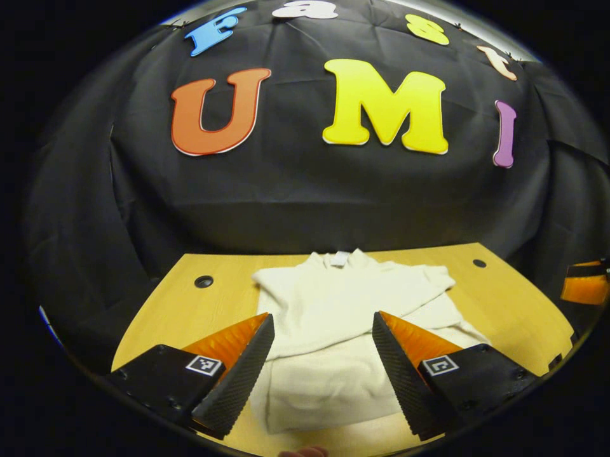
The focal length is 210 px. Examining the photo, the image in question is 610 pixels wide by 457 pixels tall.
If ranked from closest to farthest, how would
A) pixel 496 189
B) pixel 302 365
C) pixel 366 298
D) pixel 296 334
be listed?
pixel 302 365, pixel 296 334, pixel 366 298, pixel 496 189

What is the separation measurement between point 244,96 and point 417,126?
446mm

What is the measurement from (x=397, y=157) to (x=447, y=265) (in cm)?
37.5

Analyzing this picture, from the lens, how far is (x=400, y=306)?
0.323 metres

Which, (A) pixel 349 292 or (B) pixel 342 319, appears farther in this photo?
(A) pixel 349 292

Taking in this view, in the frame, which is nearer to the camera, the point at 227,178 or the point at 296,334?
the point at 296,334

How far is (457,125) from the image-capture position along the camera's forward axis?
0.377 m

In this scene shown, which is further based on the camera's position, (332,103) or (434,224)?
(434,224)

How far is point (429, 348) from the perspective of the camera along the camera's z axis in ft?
0.244

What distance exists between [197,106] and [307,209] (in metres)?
0.459

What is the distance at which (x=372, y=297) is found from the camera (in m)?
0.359

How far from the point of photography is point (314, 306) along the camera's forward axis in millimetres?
341

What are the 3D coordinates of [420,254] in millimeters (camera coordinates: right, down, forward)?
(354, 90, 548)

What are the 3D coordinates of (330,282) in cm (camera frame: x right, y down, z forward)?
(5.2, 13.2, 41.7)

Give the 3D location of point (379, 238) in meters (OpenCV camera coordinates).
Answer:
(0.214, 0.034, 0.557)

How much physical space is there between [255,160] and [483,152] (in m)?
0.658

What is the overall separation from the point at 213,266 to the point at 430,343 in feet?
1.705

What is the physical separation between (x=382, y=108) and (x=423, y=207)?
0.326 meters

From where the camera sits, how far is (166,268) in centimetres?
61.1

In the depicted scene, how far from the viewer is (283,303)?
33.5cm

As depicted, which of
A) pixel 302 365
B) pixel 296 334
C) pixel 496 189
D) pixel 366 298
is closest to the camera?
pixel 302 365

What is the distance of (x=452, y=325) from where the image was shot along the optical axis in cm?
24.6

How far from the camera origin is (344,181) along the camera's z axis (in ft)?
1.567
